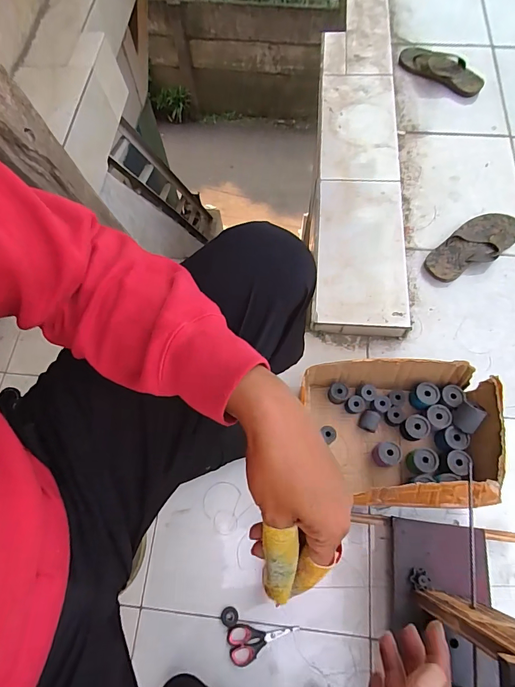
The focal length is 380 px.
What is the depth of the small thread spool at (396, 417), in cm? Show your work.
Edge pixels: (402, 408), (388, 424)
Actual size ≈ 4.3 cm
Size in the image = √((402 - 388)² + (424 - 408)²) = 21 px
Distance = focal length × actual size / size in the image = 380 × 4.3 / 21 = 77.8 cm
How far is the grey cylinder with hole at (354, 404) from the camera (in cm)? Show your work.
Edge pixels: (344, 406), (366, 406)
Actual size ≈ 4.4 cm
Size in the image = 366 - 344 = 22 px
Distance = focal length × actual size / size in the image = 380 × 4.4 / 22 = 76.0 cm
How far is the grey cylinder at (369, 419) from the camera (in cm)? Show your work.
Edge pixels: (373, 410), (365, 431)
Actual size ≈ 4.4 cm
Size in the image = √((373 - 365)² + (431 - 410)²) = 22 px
Distance = focal length × actual size / size in the image = 380 × 4.4 / 22 = 76.0 cm
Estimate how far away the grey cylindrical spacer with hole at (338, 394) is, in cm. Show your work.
Edge pixels: (338, 382), (338, 404)
Actual size ≈ 4.6 cm
Size in the image = 404 - 382 = 22 px
Distance = focal length × actual size / size in the image = 380 × 4.6 / 22 = 79.5 cm
